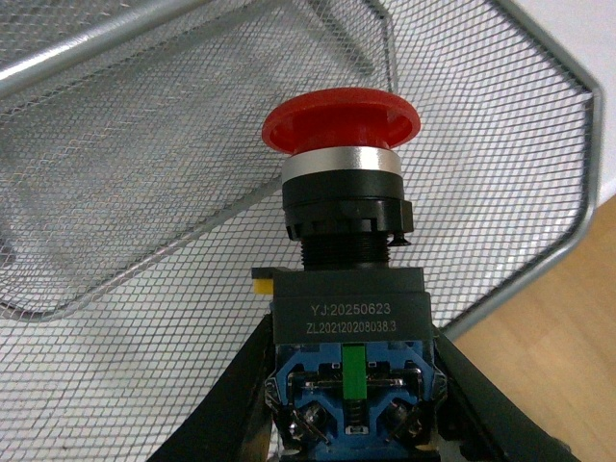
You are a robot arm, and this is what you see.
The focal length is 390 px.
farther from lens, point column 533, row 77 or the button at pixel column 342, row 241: point column 533, row 77
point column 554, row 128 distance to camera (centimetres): 14.5
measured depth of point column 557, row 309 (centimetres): 98.0
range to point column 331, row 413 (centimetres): 7.6
